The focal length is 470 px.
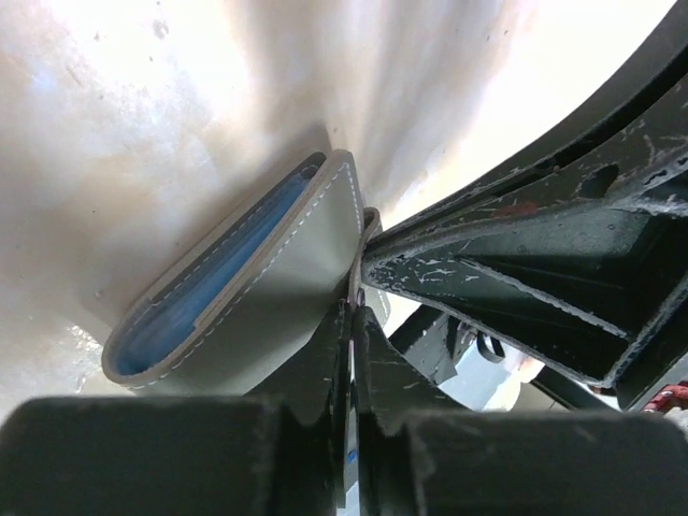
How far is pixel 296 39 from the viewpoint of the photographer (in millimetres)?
103

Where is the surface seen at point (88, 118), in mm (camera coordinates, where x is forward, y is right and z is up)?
(79, -44, 24)

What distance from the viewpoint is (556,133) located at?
0.120 metres

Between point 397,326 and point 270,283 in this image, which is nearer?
point 270,283

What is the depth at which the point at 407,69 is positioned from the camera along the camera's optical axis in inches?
5.48

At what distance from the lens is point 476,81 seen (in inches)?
6.87

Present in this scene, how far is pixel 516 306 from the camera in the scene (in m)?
0.141

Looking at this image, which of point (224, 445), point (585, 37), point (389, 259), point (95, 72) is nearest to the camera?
point (224, 445)

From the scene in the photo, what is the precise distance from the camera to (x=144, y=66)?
3.22 inches

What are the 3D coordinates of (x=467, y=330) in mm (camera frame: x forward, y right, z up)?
(338, 90, -53)

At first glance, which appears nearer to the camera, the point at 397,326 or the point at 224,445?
the point at 224,445

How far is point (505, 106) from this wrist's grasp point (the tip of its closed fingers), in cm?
12.7

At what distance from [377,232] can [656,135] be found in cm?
8.6

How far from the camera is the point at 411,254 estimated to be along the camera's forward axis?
13.9 cm

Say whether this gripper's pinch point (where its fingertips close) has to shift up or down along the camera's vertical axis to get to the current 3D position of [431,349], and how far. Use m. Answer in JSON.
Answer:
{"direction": "down", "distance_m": 0.045}

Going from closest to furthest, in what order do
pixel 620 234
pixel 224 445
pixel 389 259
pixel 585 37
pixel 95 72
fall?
pixel 224 445 → pixel 95 72 → pixel 620 234 → pixel 389 259 → pixel 585 37

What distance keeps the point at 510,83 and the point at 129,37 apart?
165 mm

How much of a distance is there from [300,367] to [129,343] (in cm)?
4.0

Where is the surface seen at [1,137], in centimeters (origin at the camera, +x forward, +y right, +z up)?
(7.1, -5.3, 1.9)

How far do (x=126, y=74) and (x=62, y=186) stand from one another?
2.3cm

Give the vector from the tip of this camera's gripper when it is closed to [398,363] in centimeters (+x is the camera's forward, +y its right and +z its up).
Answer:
(-5.5, 0.9, -0.2)

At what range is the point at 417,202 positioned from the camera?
0.630ft

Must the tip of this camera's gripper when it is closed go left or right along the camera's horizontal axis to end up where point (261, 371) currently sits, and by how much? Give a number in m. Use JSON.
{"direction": "left", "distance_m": 0.025}

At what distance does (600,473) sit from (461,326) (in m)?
0.306

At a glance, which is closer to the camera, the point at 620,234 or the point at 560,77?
the point at 620,234

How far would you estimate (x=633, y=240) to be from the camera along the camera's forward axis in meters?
0.113
